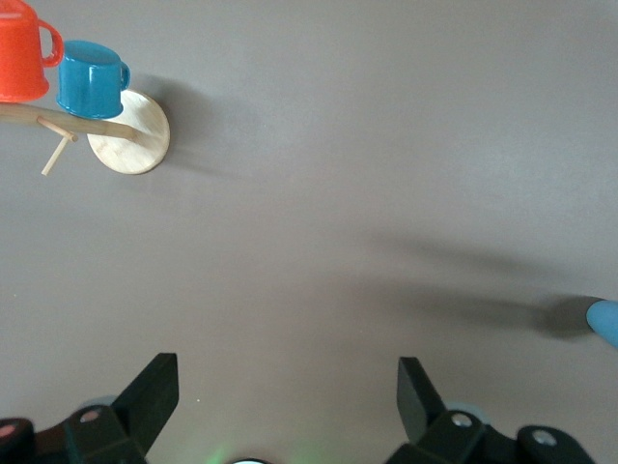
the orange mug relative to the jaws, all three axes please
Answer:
25 cm left, then 19 cm up, then 19 cm forward.
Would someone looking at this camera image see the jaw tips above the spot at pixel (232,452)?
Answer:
Yes.
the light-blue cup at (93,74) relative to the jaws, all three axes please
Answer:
25 cm left, then 23 cm up, then 29 cm forward.
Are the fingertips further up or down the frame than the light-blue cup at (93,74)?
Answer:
Down.
